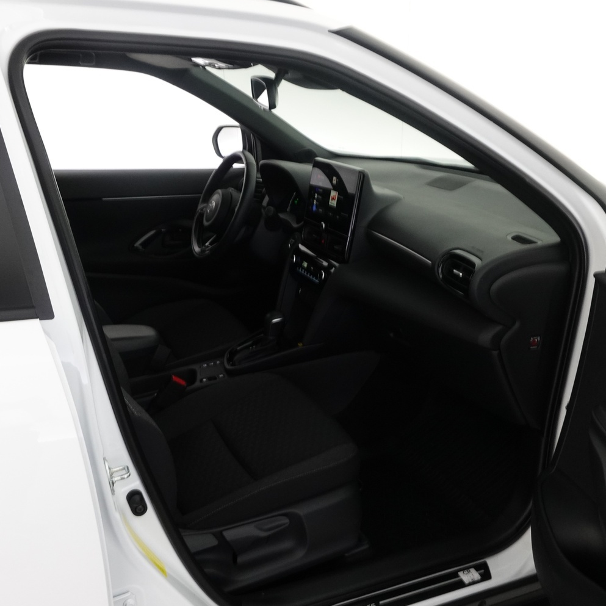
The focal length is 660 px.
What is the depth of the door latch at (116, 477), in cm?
93.7
